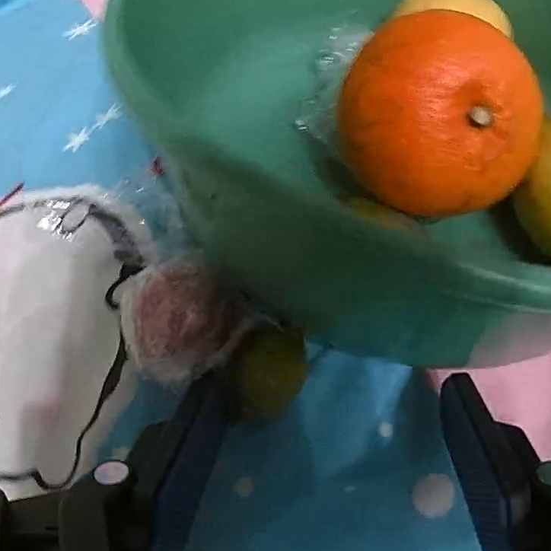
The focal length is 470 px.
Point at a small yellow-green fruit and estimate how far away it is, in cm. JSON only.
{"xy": [269, 377], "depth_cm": 11.5}
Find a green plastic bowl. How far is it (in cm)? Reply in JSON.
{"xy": [493, 293], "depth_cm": 6.5}
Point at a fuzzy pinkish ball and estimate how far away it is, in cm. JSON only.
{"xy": [176, 323], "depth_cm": 11.1}
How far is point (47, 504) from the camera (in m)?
0.065
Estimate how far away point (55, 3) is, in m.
0.234
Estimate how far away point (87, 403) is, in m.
0.113
